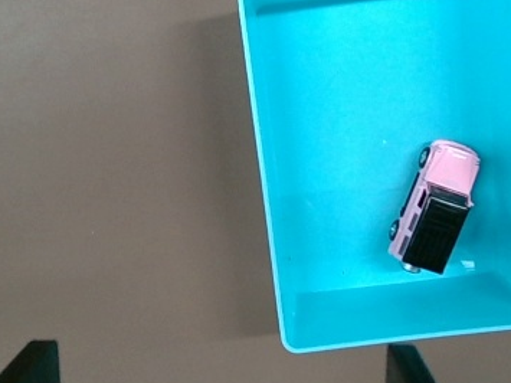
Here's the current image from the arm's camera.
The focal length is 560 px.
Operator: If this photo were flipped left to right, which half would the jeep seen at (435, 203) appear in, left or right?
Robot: Left
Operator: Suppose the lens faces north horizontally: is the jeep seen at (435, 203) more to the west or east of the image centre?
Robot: East
